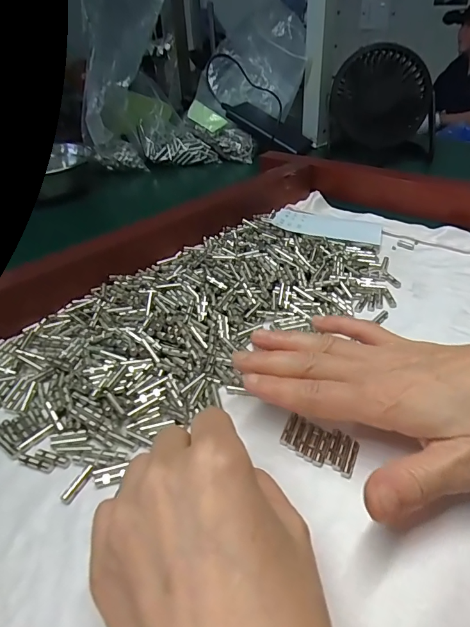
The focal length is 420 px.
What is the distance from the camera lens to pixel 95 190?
0.581 metres

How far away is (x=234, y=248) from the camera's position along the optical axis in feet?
1.243

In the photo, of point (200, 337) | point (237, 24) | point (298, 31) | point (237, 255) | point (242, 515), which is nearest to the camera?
point (242, 515)

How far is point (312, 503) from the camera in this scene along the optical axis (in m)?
0.203

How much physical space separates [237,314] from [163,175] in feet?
1.223

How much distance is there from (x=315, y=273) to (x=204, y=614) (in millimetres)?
257

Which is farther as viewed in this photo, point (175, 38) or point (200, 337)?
point (175, 38)

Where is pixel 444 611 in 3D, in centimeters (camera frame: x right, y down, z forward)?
(8.1, 11.4, 16.4)

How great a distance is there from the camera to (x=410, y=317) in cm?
30.5

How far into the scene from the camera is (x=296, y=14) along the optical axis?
2.026ft

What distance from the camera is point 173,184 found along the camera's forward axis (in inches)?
24.06

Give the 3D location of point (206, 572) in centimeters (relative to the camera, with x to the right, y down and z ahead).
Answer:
(-0.8, 7.3, 12.2)

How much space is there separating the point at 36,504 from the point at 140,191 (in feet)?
1.555

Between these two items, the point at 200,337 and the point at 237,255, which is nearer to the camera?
the point at 200,337

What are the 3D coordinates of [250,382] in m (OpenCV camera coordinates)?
(0.009, 0.037, 0.229)

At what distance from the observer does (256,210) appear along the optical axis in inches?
17.66

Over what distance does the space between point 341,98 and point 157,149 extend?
26.2cm

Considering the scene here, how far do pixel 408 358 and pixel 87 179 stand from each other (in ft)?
1.658

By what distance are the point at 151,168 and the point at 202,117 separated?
0.363ft

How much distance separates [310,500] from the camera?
0.204 meters

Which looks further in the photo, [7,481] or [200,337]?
[200,337]

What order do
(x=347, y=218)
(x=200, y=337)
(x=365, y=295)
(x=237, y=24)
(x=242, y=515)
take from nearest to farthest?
(x=242, y=515)
(x=200, y=337)
(x=365, y=295)
(x=347, y=218)
(x=237, y=24)

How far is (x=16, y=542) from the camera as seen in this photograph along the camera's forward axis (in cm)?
20.3
